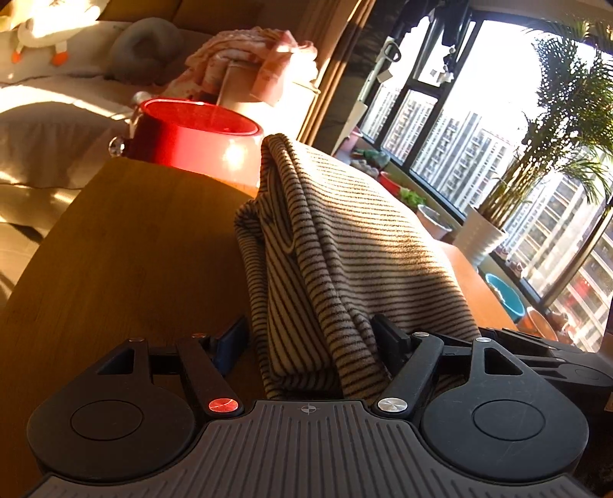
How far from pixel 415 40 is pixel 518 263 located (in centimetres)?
293.5

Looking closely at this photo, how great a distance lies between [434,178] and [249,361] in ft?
9.428

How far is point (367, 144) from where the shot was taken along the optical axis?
3.409 m

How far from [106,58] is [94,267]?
122.0 cm

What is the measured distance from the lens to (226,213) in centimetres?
25.6

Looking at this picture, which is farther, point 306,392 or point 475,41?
point 475,41

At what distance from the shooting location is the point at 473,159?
7.064 feet

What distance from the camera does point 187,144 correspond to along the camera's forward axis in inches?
13.21

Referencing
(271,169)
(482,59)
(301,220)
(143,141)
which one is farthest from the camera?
(482,59)

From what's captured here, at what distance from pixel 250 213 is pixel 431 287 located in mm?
119

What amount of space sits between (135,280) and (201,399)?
127 mm

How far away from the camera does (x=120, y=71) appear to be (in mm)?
774

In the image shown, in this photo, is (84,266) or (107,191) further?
(107,191)

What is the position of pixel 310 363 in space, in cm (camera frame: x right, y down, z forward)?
(0.2, 4.8, 11.9)

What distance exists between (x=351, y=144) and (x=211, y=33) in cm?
256.5

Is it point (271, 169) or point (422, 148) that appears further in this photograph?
point (422, 148)

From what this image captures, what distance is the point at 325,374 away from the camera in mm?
122

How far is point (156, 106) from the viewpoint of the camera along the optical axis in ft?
1.255

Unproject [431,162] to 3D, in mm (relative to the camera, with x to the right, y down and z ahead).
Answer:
(1267, -916, 2612)

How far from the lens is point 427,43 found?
243.5 cm

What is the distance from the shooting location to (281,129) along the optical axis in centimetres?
67.4

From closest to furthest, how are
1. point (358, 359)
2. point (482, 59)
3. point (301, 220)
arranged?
point (358, 359) < point (301, 220) < point (482, 59)

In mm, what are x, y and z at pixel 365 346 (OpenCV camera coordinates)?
(25, 40, 116)
